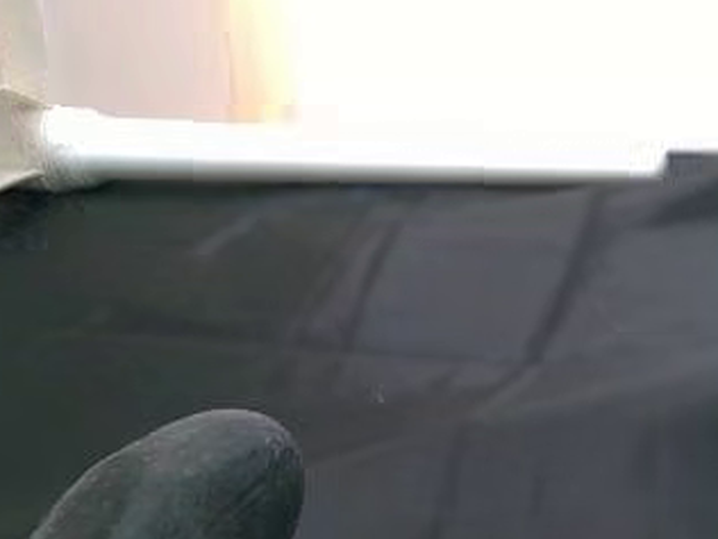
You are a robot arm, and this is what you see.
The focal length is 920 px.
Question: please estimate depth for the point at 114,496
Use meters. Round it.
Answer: About 0.08 m from the camera.

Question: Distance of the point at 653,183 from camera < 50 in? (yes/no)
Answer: yes

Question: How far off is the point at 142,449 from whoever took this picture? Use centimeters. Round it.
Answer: Estimated at 9 cm.

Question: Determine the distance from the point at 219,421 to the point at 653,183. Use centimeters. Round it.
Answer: approx 53 cm

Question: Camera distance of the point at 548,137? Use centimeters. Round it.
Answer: Depth: 60 cm.

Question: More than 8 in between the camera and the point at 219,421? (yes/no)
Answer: no

